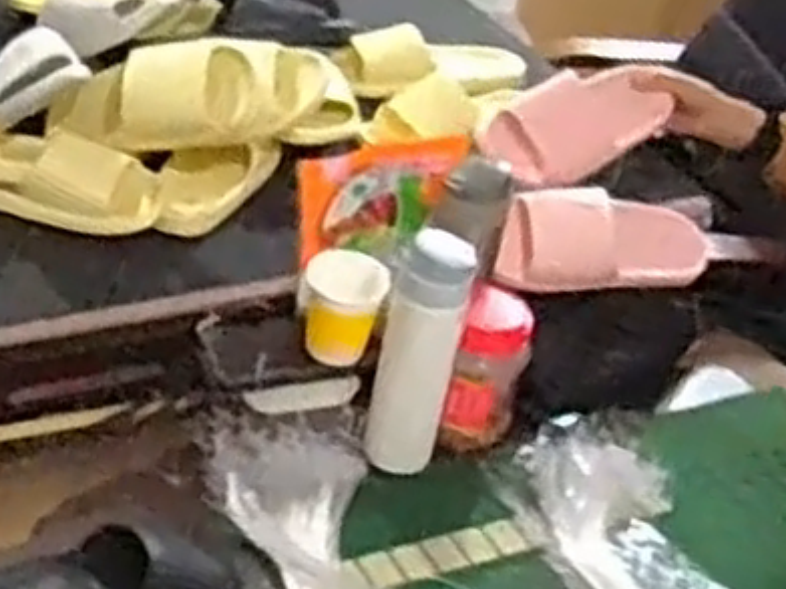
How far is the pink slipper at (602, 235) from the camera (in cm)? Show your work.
Opposite edges: (498, 247), (713, 247)
Actual size across the line of sight ≈ 21.7 cm
Size in pixels = 713 - 498 = 215 px
Focal length ≈ 1390 px
Distance from the camera = focal length · actual size / size in pixels = 1390 · 21.7 / 215 = 140.3 cm
